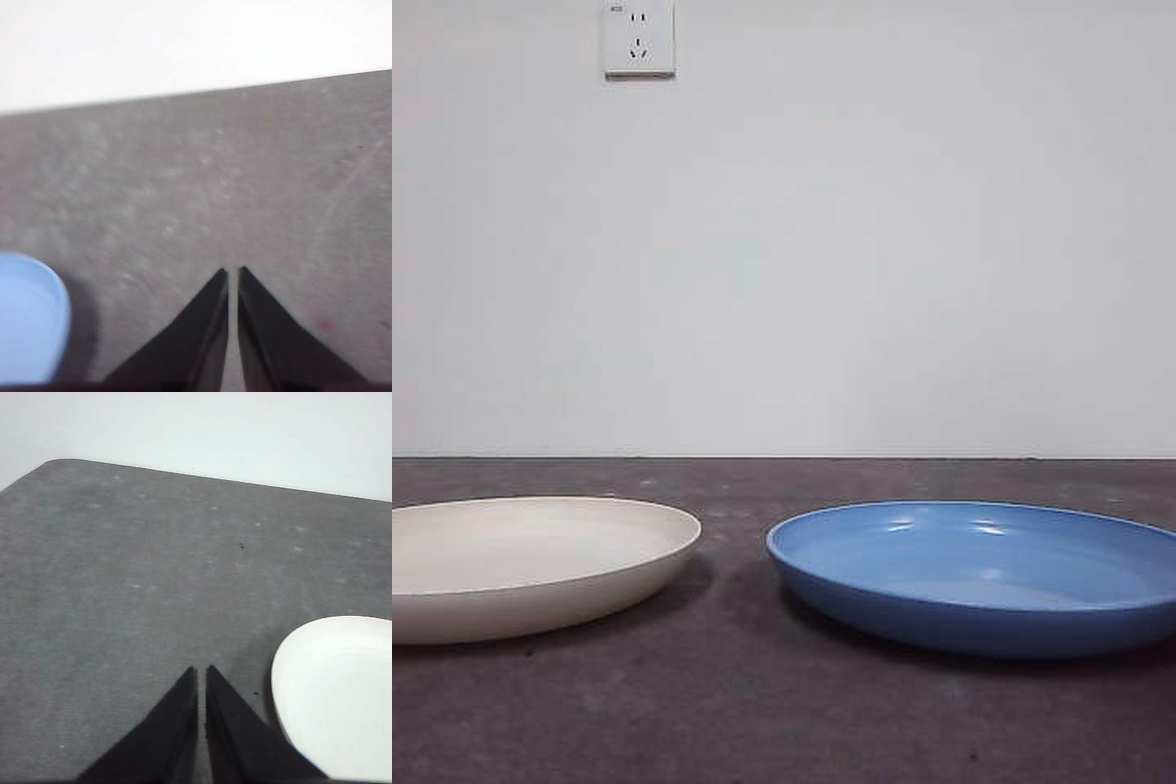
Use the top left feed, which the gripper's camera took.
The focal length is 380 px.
Query: The blue plate at x=3, y=321: nearer than 40 centimetres to the end effector's fingertips? Reply YES or NO.
Result: YES.
